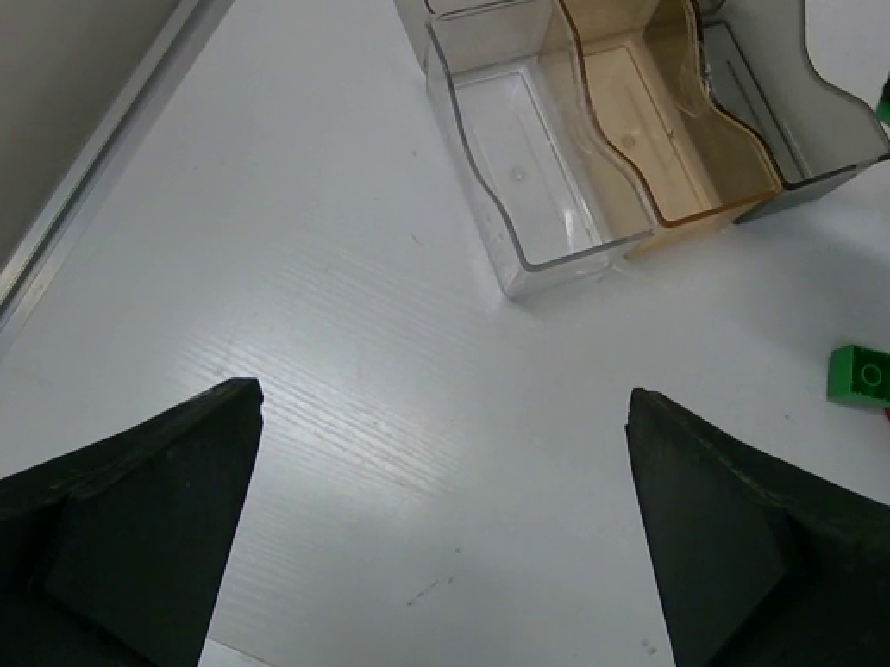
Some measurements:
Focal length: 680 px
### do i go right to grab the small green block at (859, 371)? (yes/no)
Yes.

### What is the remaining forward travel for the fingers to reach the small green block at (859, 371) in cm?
Roughly 15.6 centimeters.

